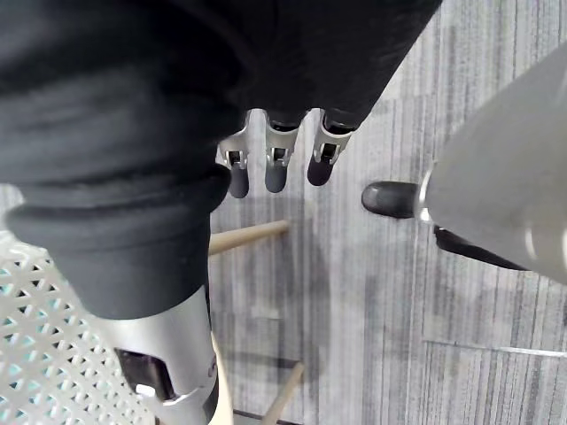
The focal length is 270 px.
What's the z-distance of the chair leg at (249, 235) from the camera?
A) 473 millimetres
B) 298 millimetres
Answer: A
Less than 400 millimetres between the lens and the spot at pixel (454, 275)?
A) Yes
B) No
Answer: B
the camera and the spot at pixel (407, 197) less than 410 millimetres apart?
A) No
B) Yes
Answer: A
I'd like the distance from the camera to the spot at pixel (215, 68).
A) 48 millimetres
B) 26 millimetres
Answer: A
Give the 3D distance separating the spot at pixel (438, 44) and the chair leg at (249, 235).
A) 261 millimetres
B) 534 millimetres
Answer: B
